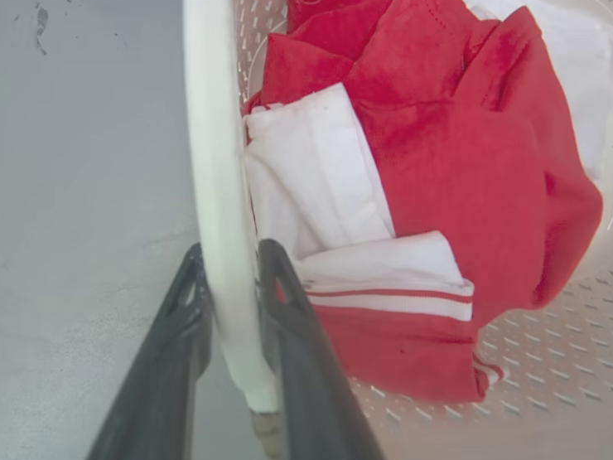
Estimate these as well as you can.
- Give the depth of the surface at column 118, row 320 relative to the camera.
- 0.300 meters or so.
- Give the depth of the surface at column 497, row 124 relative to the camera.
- 0.178 meters or so.
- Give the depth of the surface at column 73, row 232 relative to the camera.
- 0.298 meters or so.
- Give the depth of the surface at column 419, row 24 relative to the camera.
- 0.197 meters or so.
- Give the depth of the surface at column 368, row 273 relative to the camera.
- 0.172 meters or so.
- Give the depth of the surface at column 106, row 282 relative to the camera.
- 0.301 meters or so.
